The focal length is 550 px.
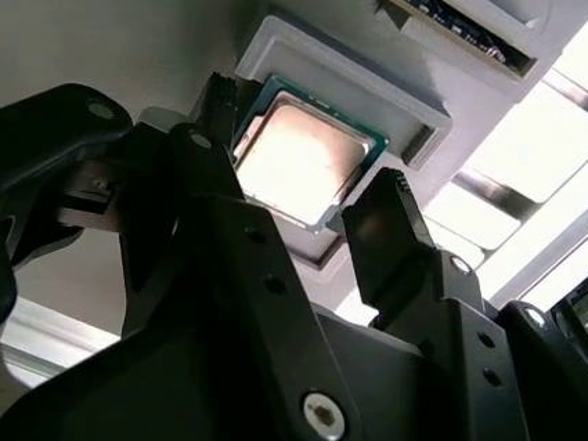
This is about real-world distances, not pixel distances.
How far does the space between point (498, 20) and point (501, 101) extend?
1.55 inches

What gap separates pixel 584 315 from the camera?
1219 mm

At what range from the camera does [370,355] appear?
0.285ft

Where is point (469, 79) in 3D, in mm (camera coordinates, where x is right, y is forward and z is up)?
(48, 150, 39)

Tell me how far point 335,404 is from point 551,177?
140mm

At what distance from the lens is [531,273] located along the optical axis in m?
0.20

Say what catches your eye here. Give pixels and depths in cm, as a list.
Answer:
- cpu (296,161): 14.9 cm

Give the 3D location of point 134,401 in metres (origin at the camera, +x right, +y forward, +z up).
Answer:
(-0.018, 0.063, -0.021)

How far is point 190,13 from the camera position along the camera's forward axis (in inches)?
5.43

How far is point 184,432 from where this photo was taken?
2.50 inches

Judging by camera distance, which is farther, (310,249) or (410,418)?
(310,249)

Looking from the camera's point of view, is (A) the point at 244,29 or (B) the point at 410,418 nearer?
(B) the point at 410,418

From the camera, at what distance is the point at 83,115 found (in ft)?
0.32

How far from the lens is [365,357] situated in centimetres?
8.6

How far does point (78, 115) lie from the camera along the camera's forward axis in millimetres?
98

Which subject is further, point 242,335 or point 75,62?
point 75,62

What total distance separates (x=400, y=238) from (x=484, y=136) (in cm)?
5.2

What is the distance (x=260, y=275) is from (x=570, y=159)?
0.441 ft
